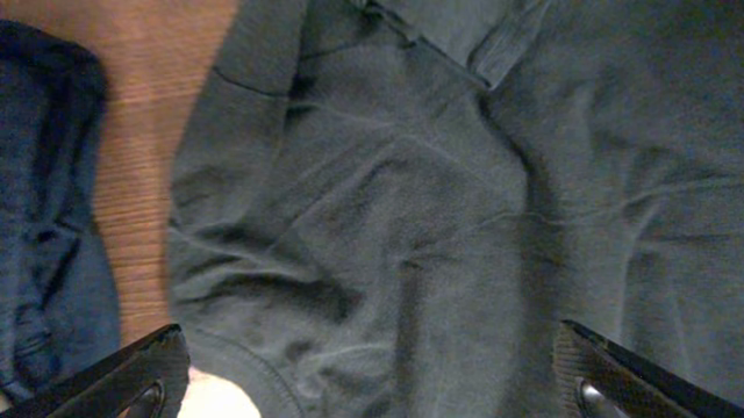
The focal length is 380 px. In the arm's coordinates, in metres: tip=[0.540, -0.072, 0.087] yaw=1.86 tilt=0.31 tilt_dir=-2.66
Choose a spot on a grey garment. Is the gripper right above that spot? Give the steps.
Grey garment: pixel (427, 209)
Where the gripper would land: (382, 250)
Error right in the picture ≈ 0.021 m
Error up in the picture ≈ 0.021 m
Picture right, in the arm's axes = (cos(yaw), sin(yaw)) = (cos(1.86), sin(1.86)) = (-0.285, 0.958)
Picture up, in the arm's axes = (-sin(yaw), cos(yaw)) = (-0.958, -0.285)
Move = error right * picture right + error up * picture up = 0.021 * (-0.285, 0.958) + 0.021 * (-0.958, -0.285) = (-0.026, 0.014) m
Goal = tip + move = (0.540, -0.072) + (-0.026, 0.014) = (0.514, -0.058) m
Distance to move = sqrt((-0.026)^2 + 0.014^2) = 0.030 m
Lined up (within 0.02 m)? 0.030 >= 0.02, so no
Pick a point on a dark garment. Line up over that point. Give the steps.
Dark garment: pixel (58, 290)
Where the gripper would land: (382, 250)
Error right in the picture ≈ -0.153 m
Error up in the picture ≈ -0.018 m
Picture right, in the arm's axes = (cos(yaw), sin(yaw)) = (cos(1.86), sin(1.86)) = (-0.285, 0.958)
Picture up, in the arm's axes = (-sin(yaw), cos(yaw)) = (-0.958, -0.285)
Move = error right * picture right + error up * picture up = -0.153 * (-0.285, 0.958) + (-0.018) * (-0.958, -0.285) = (0.061, -0.141) m
Goal = tip + move = (0.540, -0.072) + (0.061, -0.141) = (0.601, -0.213) m
Distance to move = sqrt(0.061^2 + (-0.141)^2) = 0.154 m
Lined up to begin with (within 0.02 m)? 0.154 >= 0.02, so no
